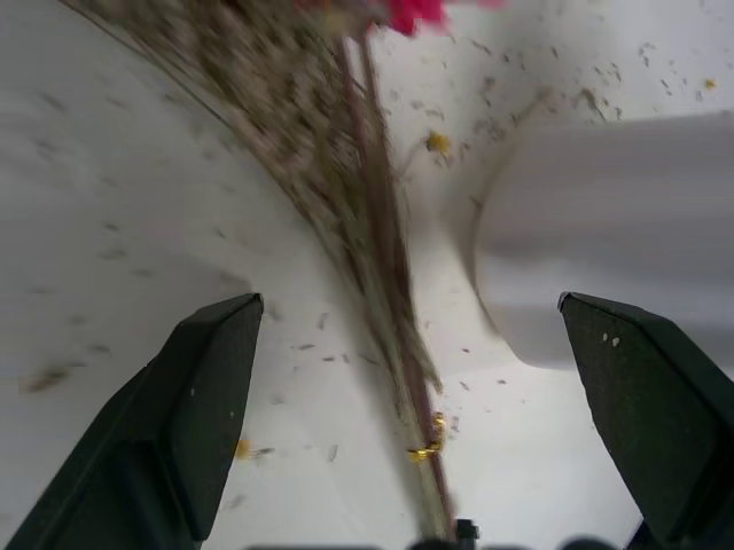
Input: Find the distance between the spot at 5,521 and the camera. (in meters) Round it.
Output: Depth: 0.09 m.
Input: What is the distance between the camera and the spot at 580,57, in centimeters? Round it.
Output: Depth: 17 cm.
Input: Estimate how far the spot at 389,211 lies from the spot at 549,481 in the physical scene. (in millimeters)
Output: That's roughly 127 mm.
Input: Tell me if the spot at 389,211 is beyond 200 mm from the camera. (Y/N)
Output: N
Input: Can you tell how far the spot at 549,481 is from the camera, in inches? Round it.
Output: 7 in.
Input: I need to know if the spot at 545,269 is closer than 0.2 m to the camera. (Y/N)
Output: Y
